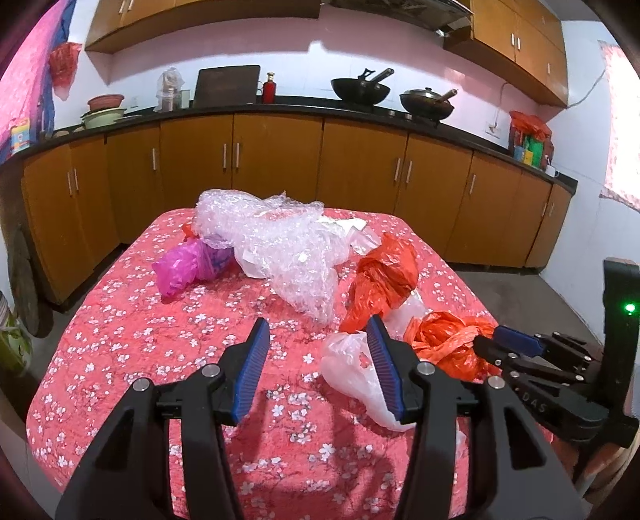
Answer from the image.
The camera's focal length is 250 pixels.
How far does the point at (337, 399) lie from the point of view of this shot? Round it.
17 cm
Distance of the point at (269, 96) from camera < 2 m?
Yes
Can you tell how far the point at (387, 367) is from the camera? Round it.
9 cm
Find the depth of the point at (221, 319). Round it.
23 cm
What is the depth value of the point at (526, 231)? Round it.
121 cm
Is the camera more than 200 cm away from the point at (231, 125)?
No
